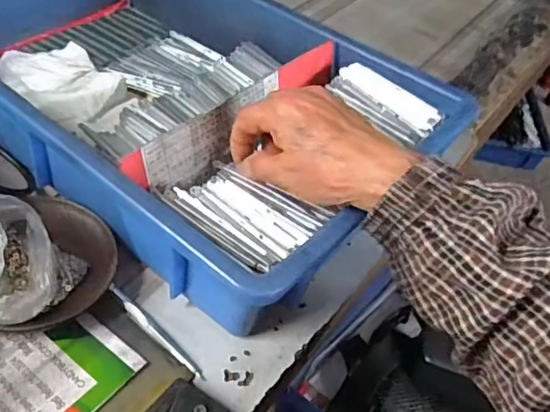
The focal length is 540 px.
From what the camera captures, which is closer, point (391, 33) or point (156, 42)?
point (156, 42)

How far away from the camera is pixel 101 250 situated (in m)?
0.369

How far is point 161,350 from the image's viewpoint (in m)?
0.333

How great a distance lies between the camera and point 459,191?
0.992 feet

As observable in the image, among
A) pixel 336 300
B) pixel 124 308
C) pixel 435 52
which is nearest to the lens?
pixel 124 308

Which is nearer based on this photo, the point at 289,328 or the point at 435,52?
the point at 289,328

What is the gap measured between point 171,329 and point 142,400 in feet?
0.185

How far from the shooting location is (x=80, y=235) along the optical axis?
0.373 meters

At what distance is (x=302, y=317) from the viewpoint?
1.235 feet

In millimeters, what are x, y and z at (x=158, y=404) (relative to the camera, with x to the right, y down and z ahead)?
(-67, 115, 295)

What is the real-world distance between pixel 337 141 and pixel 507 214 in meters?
0.098

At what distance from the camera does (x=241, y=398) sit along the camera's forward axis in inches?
12.65

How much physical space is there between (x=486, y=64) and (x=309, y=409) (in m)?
0.493

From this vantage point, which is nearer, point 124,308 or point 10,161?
point 124,308

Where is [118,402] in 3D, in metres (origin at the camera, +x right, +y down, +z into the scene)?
(-0.093, 0.116, 0.299)

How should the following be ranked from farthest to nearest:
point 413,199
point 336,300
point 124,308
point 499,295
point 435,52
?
1. point 435,52
2. point 336,300
3. point 124,308
4. point 413,199
5. point 499,295

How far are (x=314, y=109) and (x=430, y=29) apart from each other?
48.5cm

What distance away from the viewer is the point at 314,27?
0.522 m

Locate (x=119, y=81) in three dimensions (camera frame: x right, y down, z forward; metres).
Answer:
(-0.144, -0.114, 0.500)

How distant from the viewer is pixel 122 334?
0.335 meters

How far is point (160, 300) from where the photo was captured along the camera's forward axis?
0.361 meters

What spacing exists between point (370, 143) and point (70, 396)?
0.229 m

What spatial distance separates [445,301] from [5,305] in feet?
0.818
